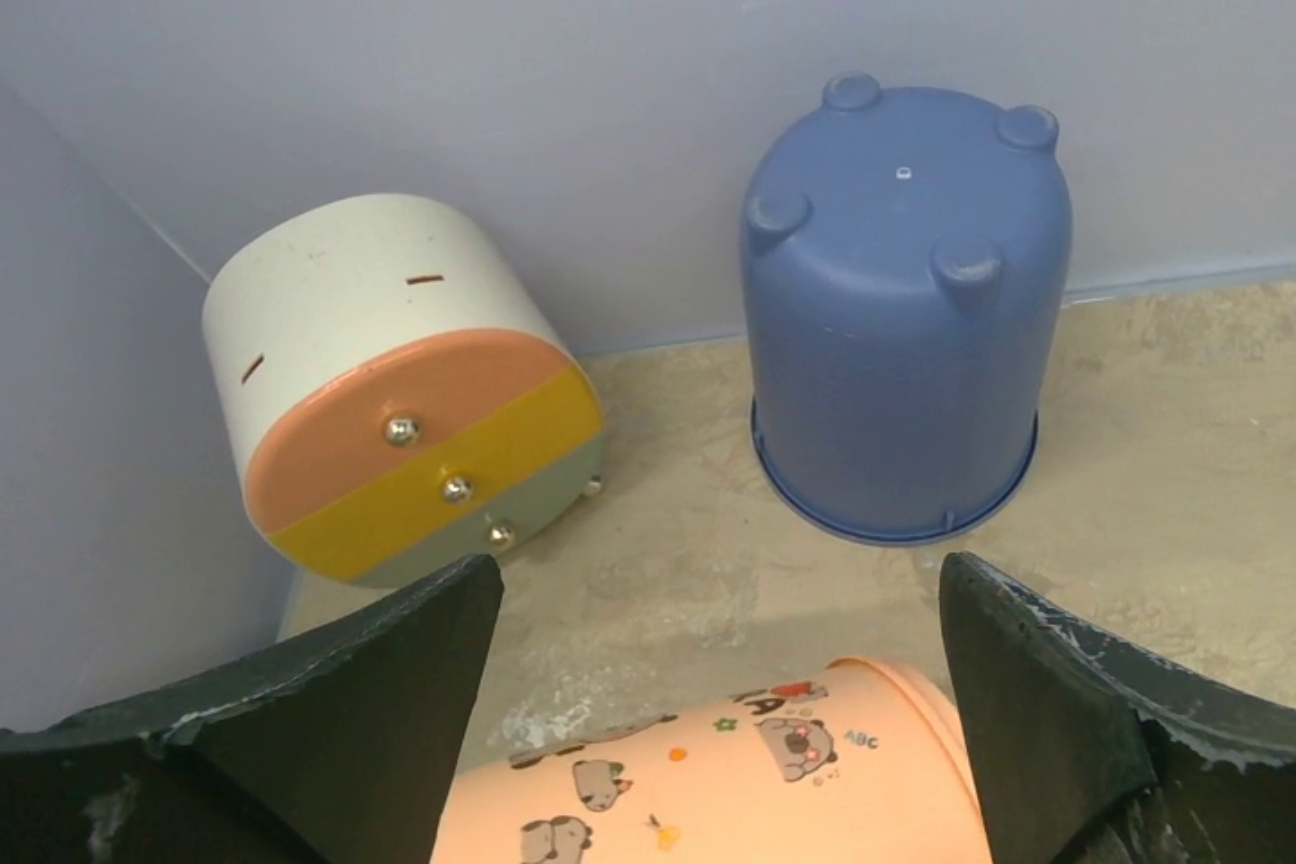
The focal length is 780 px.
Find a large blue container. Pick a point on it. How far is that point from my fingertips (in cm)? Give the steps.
Where the fingertips would meet: pixel (722, 565), depth ~ 14.8 cm
Large blue container: pixel (906, 220), depth ~ 42.9 cm
Ahead = object depth - fingertip depth = 42.9 - 14.8 = 28.1 cm
Right of the fingertips ~ 8.8 cm
Down from the fingertips ~ -14.5 cm
Total distance = sqrt(ahead**2 + right**2 + down**2) = sqrt(28.1**2 + 8.8**2 + (-14.5)**2) = 32.8 cm
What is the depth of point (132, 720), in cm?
7.1
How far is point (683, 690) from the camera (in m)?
0.581
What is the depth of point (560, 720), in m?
0.579
